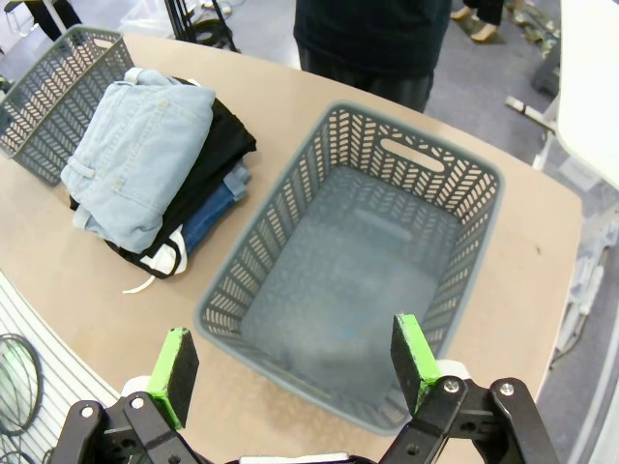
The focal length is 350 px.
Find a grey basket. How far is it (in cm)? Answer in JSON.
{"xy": [364, 236], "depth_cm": 46.0}
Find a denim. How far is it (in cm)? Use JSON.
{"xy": [133, 159], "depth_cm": 39.0}
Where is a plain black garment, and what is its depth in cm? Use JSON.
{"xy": [374, 38], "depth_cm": 58.3}
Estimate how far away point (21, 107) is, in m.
0.529
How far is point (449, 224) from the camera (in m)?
0.460
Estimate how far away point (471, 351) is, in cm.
40.2
